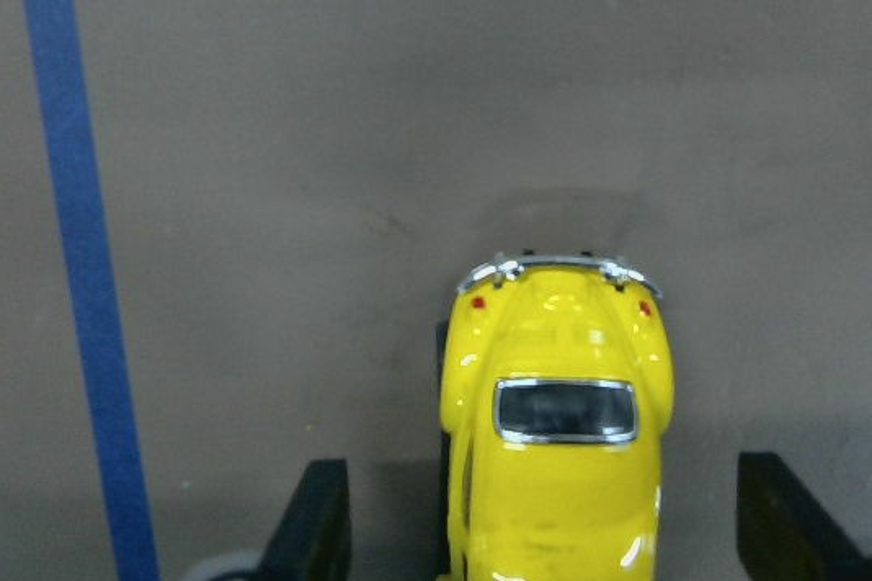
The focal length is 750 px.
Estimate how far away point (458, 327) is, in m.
0.146
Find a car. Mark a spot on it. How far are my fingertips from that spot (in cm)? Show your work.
Where the fingertips would meet: pixel (541, 487), depth ≈ 16.0 cm
Car: pixel (560, 447), depth ≈ 13.2 cm
Forward = object depth - fingertip depth = 13.2 - 16.0 = -2.8 cm
Right of the fingertips ≈ 0.2 cm
Down from the fingertips ≈ -1.7 cm
Straight-line distance = sqrt(forward^2 + right^2 + down^2) = sqrt((-2.8)^2 + 0.2^2 + (-1.7)^2) = 3.3 cm
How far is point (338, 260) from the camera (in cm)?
16.5
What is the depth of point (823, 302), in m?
0.167
